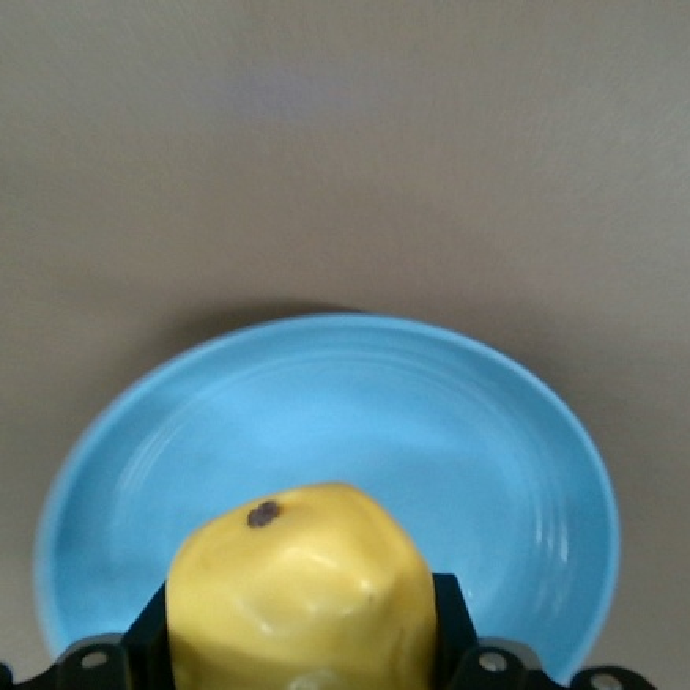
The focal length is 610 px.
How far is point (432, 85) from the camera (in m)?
0.18
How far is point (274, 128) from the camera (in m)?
0.18
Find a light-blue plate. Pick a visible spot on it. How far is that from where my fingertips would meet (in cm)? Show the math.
Where the fingertips would meet: pixel (316, 602), depth ≈ 16.4 cm
Light-blue plate: pixel (396, 408), depth ≈ 21.0 cm
Ahead = object depth − fingertip depth = 21.0 − 16.4 = 4.6 cm
Right of the fingertips ≈ 2.4 cm
Down from the fingertips ≈ -5.0 cm
Straight-line distance = √(ahead² + right² + down²) = √(4.6² + 2.4² + (-5.0)²) = 7.2 cm
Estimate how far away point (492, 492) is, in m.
0.22
